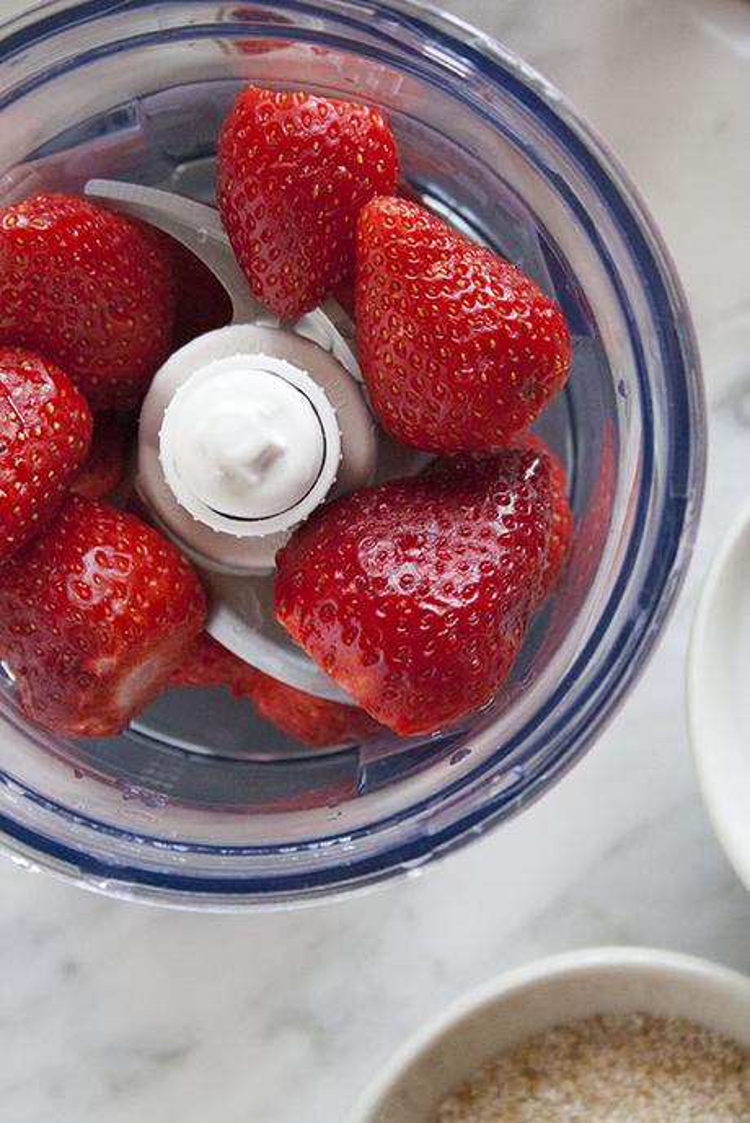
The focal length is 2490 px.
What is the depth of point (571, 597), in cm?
36.5
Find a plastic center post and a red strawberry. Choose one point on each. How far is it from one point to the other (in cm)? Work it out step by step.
Plastic center post: pixel (250, 444), depth ≈ 34.0 cm
Red strawberry: pixel (419, 585), depth ≈ 34.2 cm
Offset in the image plane ≈ 3.0 cm
Depth offset = 34.2 - 34.0 = 0.2 cm
Distance = sqrt(offset in the image plane^2 + depth offset^2) = sqrt(3.0^2 + 0.2^2) = 3.0 cm
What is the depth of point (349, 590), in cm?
34.3
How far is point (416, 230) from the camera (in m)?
0.34
